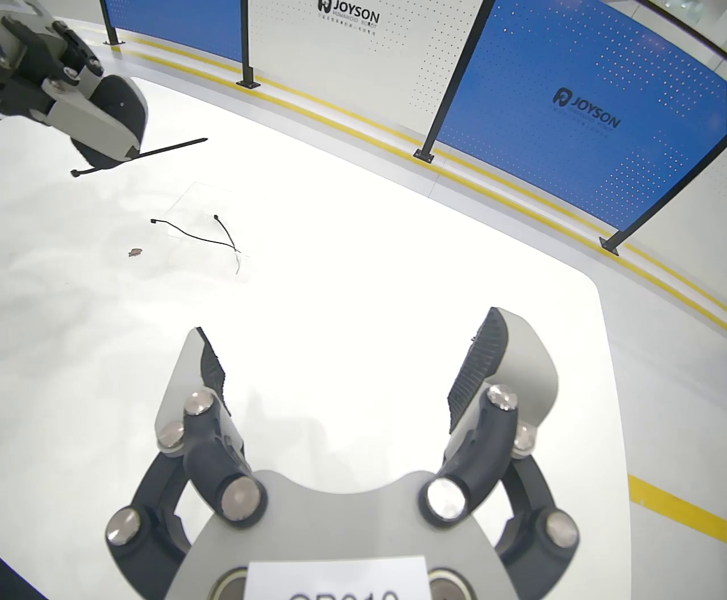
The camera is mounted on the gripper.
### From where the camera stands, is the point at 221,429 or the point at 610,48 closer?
The point at 221,429.

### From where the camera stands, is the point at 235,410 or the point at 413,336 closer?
The point at 235,410.

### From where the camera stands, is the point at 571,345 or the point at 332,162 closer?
The point at 571,345.

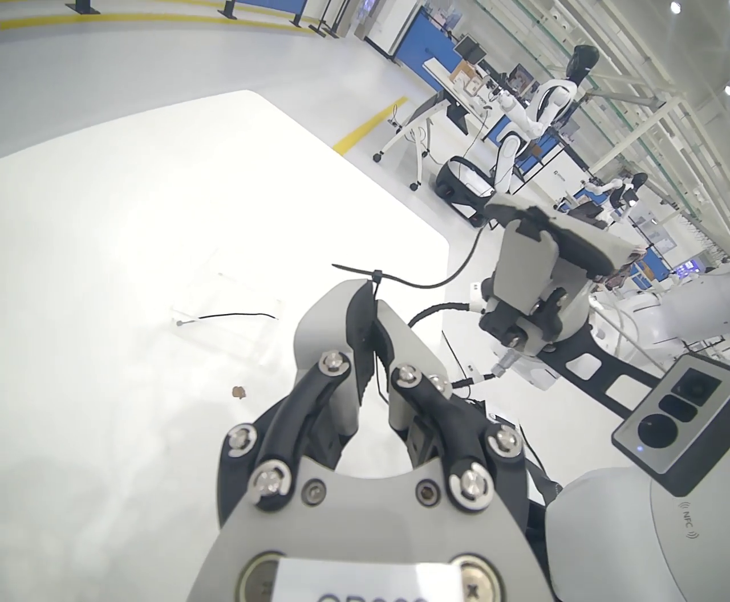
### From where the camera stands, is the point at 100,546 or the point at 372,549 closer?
The point at 372,549.

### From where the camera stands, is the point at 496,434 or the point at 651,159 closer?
The point at 496,434.

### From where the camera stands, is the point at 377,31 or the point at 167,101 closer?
The point at 167,101.

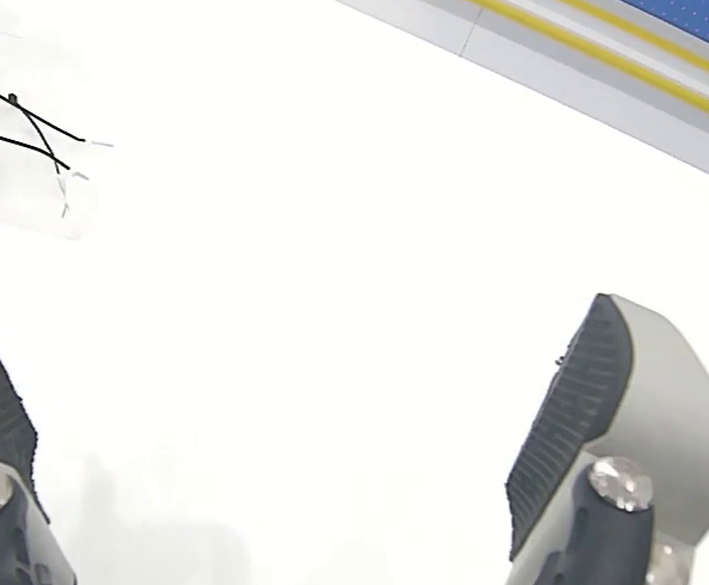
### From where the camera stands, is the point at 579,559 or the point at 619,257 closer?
The point at 579,559.

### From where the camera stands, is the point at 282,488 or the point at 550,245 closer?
The point at 282,488.

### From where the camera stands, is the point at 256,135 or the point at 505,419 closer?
The point at 505,419.

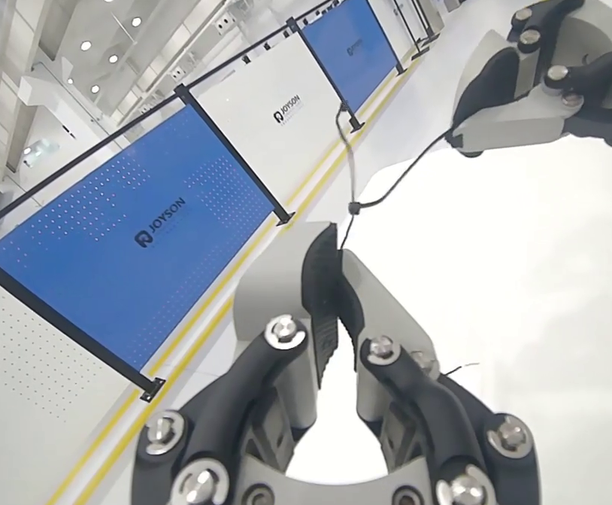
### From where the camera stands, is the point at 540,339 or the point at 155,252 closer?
The point at 540,339.

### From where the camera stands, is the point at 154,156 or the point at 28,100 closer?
The point at 154,156.

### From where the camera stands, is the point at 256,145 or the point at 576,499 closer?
The point at 576,499.

